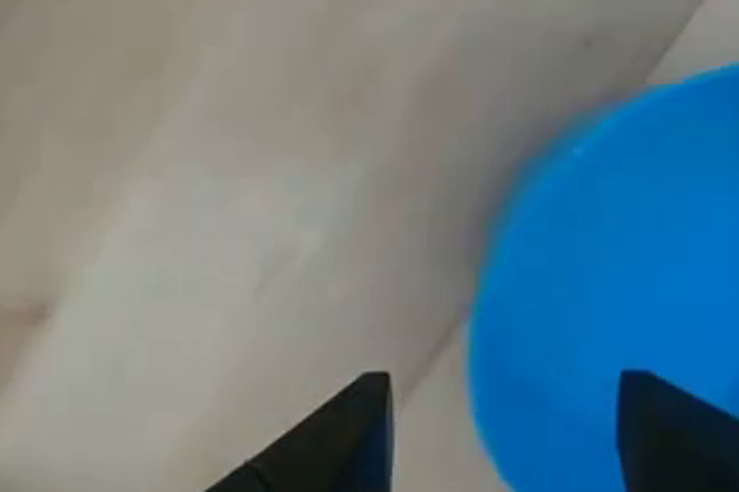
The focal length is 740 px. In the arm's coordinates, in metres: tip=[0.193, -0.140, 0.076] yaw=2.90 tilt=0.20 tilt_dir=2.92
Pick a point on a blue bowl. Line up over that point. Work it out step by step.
Blue bowl: at (735, 251)
Spot straight below the gripper: (414, 241)
Error right in the picture ≈ 0.088 m
Error up in the picture ≈ -0.006 m
Picture right, in the arm's axes = (cos(yaw), sin(yaw)) = (cos(2.90), sin(2.90)) = (-0.971, 0.239)
Picture up, in the arm's axes = (-sin(yaw), cos(yaw)) = (-0.239, -0.971)
Move = error right · picture right + error up · picture up = 0.088 · (-0.971, 0.239) + (-0.006) · (-0.239, -0.971) = (-0.084, 0.027) m
Target = tip + move = (0.193, -0.140) + (-0.084, 0.027) = (0.109, -0.113) m
Distance to move = √((-0.084)² + 0.027²) = 0.088 m
Already lined up (within 0.02 m)? 0.088 ≥ 0.02, so no
